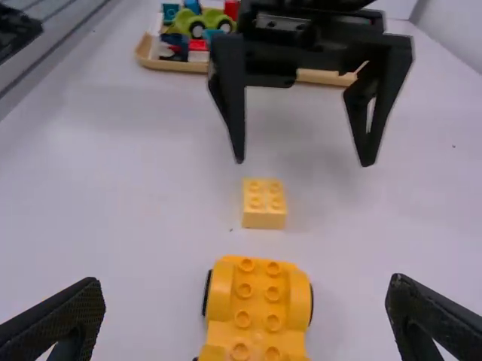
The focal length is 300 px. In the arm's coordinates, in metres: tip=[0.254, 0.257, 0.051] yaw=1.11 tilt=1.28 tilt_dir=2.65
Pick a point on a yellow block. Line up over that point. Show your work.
Yellow block: at (265, 210)
Where the gripper would land: (227, 359)
Offset right in the picture ≈ 0.024 m
Offset up in the picture ≈ 0.099 m
Picture right, in the arm's axes = (cos(yaw), sin(yaw)) = (cos(1.11), sin(1.11)) = (0.445, 0.896)
Picture up, in the arm's axes = (-sin(yaw), cos(yaw)) = (-0.896, 0.445)
Move = offset right · picture right + offset up · picture up = 0.024 · (0.445, 0.896) + 0.099 · (-0.896, 0.445) = (-0.078, 0.066) m
New position = tip + move = (0.254, 0.257) + (-0.078, 0.066) = (0.176, 0.323) m
Length of the move = √((-0.078)² + 0.066²) = 0.102 m
Already lined up (within 0.02 m)? 0.102 ≥ 0.02, so no
